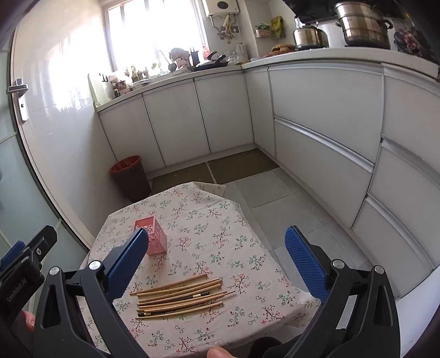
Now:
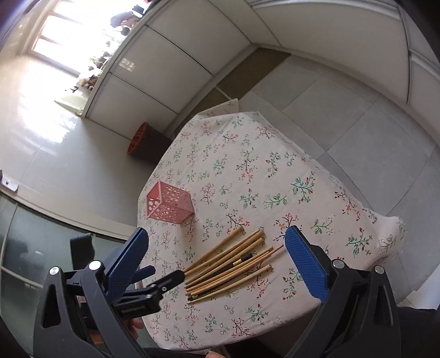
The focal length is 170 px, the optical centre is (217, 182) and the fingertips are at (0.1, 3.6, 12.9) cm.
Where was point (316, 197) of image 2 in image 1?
[263, 269]
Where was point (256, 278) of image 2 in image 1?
[209, 309]
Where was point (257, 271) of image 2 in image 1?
[211, 304]
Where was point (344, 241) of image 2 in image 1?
[276, 296]
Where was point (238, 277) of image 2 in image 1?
[194, 306]
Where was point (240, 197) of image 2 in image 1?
[210, 255]
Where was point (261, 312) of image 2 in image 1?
[208, 334]
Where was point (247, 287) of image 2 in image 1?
[200, 314]
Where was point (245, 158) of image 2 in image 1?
[222, 232]
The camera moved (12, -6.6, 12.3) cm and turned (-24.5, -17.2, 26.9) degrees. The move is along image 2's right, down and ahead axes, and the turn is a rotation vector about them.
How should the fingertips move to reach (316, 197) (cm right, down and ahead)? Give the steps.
Match in image 1: (263, 269)
Lens distortion: too large to triangulate
Estimated depth ≈ 23.7 cm
Right of the camera ≈ 16.0 cm
Down from the camera ≈ 2.5 cm
From the fingertips = (right, down, depth) - fingertips = (16.0, 2.5, 23.7) - (0.1, 3.6, 12.9) = (15.9, -1.1, 10.8) cm
Between the fingers? no
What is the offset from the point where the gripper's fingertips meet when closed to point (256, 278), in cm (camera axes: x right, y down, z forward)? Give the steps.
Match in image 1: (209, 309)
Lens distortion: too large to triangulate
Estimated depth ≈ 25.6 cm
Right of the camera ≈ 6.9 cm
Down from the camera ≈ 16.8 cm
From the fingertips = (right, down, depth) - fingertips = (6.9, 16.8, 25.6) - (0.1, 3.6, 12.9) = (6.8, 13.2, 12.7) cm
Between the fingers? no
